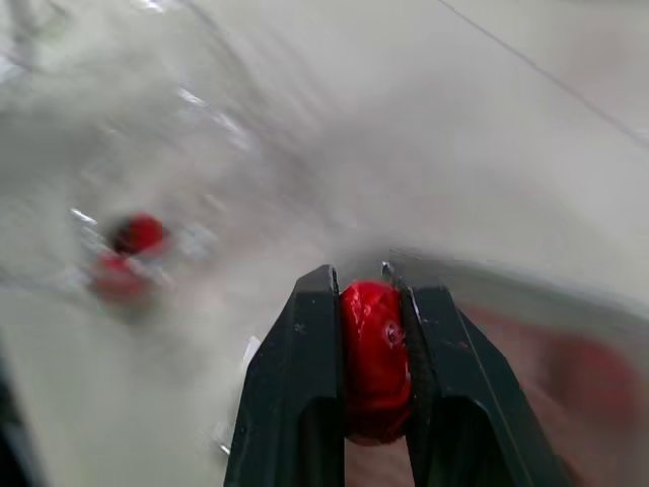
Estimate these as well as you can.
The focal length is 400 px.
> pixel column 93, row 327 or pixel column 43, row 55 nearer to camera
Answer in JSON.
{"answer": "pixel column 93, row 327"}
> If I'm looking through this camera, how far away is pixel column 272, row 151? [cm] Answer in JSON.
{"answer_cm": 29.2}
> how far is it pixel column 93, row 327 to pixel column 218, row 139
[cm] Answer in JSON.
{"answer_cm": 15.9}
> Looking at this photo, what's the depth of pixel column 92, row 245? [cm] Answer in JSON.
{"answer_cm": 28.1}
